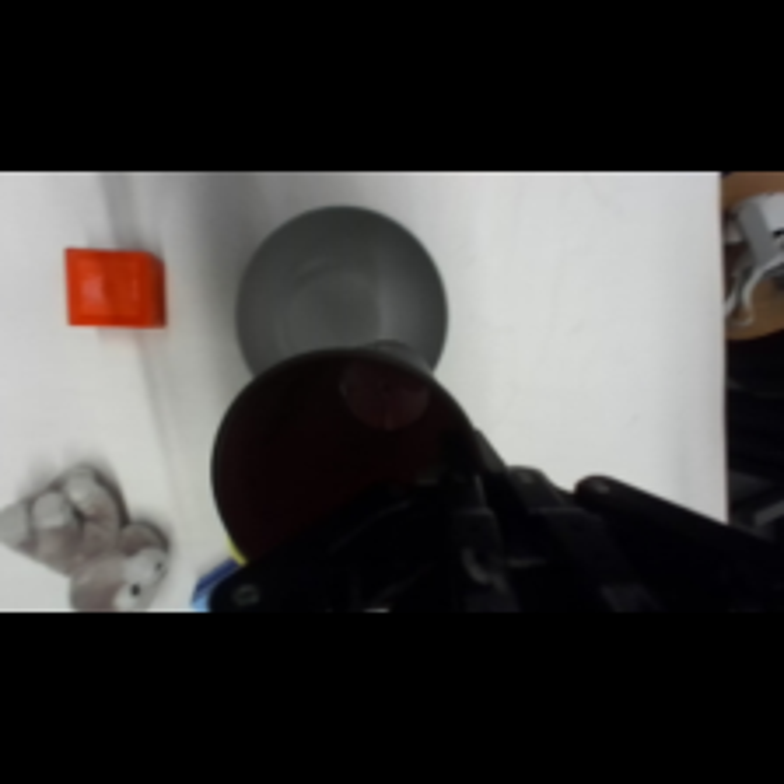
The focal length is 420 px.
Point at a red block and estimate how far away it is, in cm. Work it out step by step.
Pixel: (124, 288)
Endpoints: (115, 253), (115, 327)
Span in pixels = 327 - 253 = 74 px
Actual span ~ 5.4 cm
Distance = focal length * actual span / span in pixels = 420 * 5.4 / 74 = 30.6 cm
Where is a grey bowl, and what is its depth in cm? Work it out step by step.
Pixel: (337, 274)
Endpoints: (244, 292), (444, 284)
Span in pixels = sqrt((444 - 244)**2 + (292 - 284)**2) = 200 px
Actual span ~ 16.8 cm
Distance = focal length * actual span / span in pixels = 420 * 16.8 / 200 = 35.3 cm
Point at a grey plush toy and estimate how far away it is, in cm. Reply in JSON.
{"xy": [78, 530], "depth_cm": 31.8}
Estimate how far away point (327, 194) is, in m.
0.383
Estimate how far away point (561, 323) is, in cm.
46.5
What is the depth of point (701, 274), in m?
0.508
